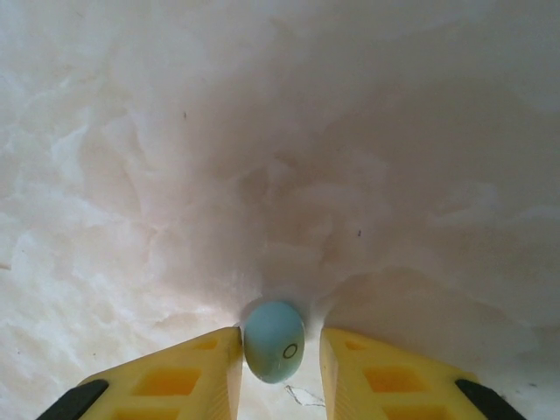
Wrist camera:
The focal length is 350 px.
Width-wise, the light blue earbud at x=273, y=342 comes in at 1.6 centimetres.
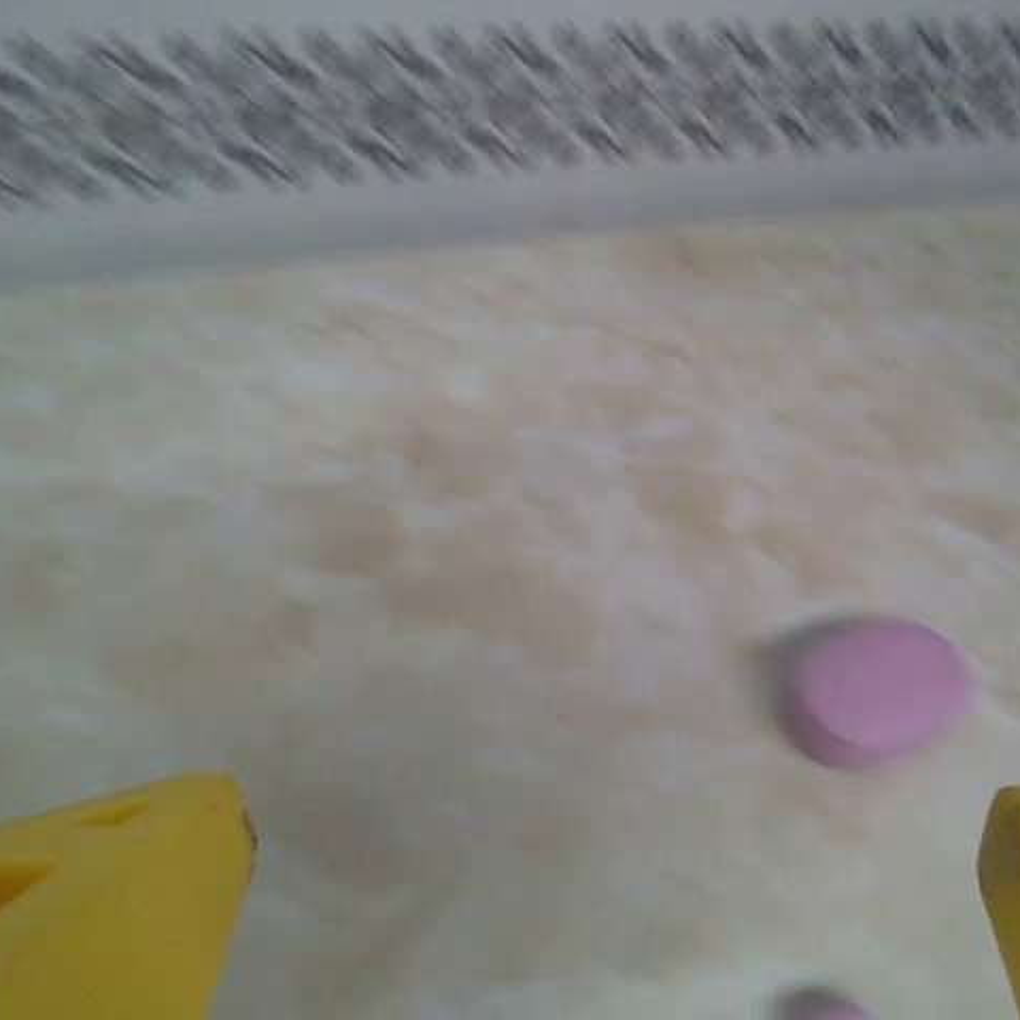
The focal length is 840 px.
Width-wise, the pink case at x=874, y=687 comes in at 4.3 centimetres.
